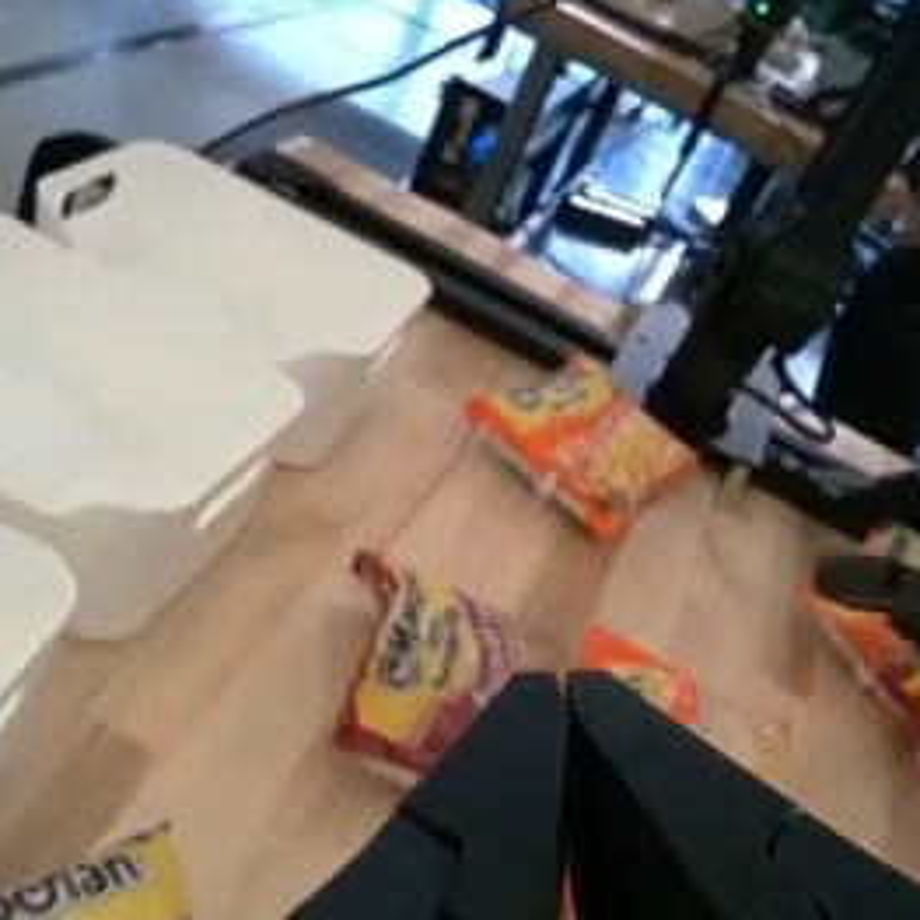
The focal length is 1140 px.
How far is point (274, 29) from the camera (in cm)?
392.8
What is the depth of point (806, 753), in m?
0.604
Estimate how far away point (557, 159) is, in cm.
314.2
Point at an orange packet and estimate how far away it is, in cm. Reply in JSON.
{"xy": [571, 432], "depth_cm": 70.2}
